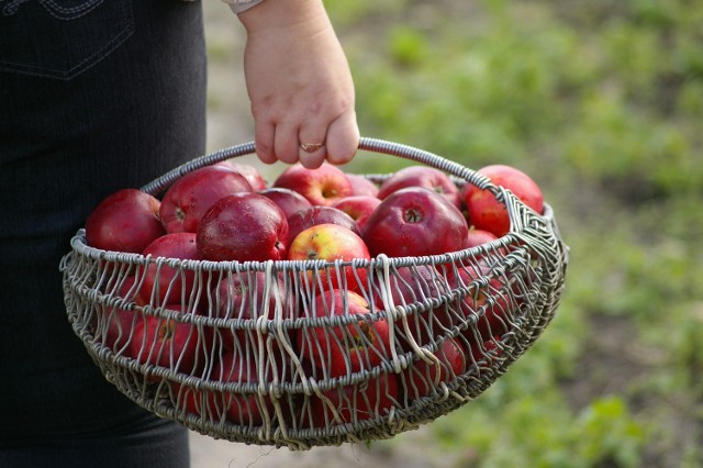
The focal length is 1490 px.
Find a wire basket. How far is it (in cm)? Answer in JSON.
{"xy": [315, 331], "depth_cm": 103.1}
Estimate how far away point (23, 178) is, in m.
1.140
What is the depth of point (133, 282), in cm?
108.2
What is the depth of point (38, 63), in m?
1.101
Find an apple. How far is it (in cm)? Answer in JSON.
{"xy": [415, 225], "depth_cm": 113.4}
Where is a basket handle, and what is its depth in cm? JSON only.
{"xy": [363, 146], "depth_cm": 121.9}
